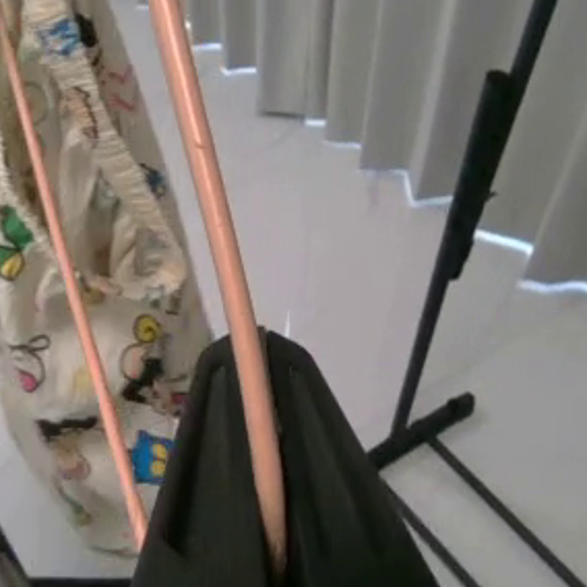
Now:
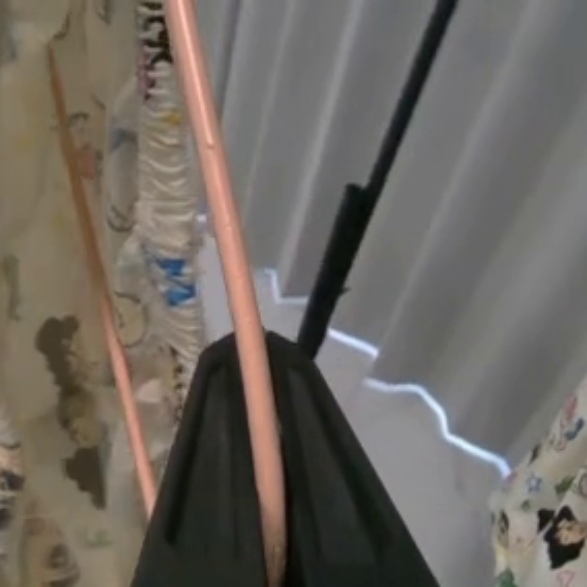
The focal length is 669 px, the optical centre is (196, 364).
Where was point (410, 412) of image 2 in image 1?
[574, 312]
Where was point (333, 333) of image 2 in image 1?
[481, 234]
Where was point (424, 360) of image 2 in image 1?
out of view
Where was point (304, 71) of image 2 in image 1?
out of view
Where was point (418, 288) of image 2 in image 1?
[579, 172]
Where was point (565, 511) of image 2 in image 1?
out of view
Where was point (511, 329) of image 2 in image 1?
out of view
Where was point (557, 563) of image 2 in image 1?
out of view
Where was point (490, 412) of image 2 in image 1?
out of view
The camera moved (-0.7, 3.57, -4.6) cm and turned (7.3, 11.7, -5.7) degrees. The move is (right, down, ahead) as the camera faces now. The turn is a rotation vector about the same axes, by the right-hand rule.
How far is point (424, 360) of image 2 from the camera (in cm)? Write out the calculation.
In image 1: out of view, so can't triangulate
Estimated depth ~ 156.5 cm
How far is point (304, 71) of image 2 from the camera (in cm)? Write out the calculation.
In image 1: out of view, so can't triangulate
Estimated depth ~ 153.9 cm
